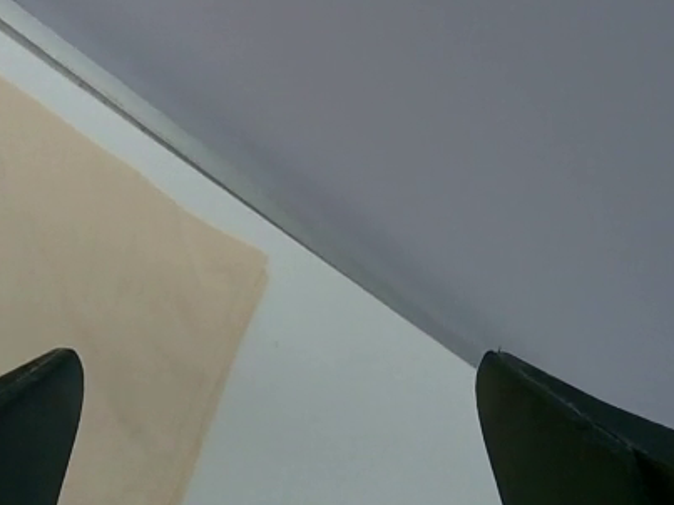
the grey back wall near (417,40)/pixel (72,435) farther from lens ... The grey back wall near (417,40)
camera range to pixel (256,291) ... 50 cm
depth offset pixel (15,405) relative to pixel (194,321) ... -35 cm
